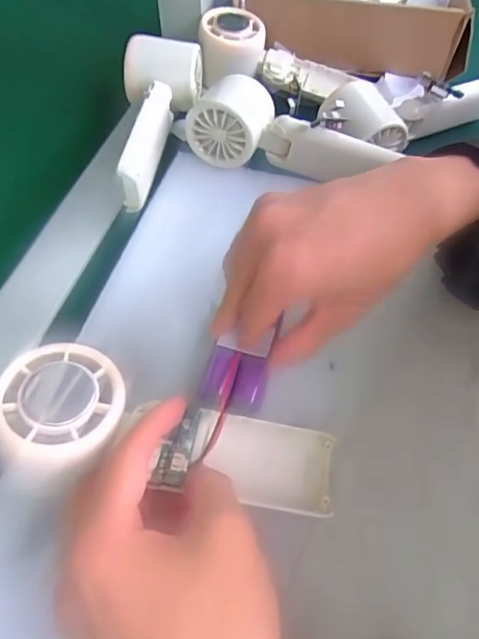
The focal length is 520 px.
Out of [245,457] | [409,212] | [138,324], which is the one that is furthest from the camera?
[138,324]

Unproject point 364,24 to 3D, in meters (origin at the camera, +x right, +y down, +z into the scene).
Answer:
(0.111, -0.264, 0.430)

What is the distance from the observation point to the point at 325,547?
0.899 feet

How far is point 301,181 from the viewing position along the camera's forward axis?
392 mm

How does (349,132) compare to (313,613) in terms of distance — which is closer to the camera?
(313,613)

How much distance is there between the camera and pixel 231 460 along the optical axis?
281 mm

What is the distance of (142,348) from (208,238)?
0.095m

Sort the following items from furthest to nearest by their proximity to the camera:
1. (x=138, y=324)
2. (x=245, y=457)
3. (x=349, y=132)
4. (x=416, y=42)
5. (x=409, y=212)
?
(x=416, y=42) → (x=349, y=132) → (x=138, y=324) → (x=245, y=457) → (x=409, y=212)

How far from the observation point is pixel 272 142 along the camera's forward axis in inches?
14.97

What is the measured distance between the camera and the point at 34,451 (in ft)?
0.783

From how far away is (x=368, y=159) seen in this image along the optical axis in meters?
0.372

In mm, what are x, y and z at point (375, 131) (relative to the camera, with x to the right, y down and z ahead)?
(101, -141, 367)

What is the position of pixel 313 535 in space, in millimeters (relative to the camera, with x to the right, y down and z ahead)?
(39, 106, 277)

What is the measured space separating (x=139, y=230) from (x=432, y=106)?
25.1 cm

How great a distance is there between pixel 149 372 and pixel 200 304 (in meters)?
0.054

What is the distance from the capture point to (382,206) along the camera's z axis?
249mm

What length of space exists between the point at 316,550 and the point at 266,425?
64 mm

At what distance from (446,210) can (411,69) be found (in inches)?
11.38

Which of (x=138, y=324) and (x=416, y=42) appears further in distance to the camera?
(x=416, y=42)

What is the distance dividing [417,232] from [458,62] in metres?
0.313

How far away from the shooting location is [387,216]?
0.814 feet

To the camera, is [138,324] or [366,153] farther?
[366,153]

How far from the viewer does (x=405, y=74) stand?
0.470 meters
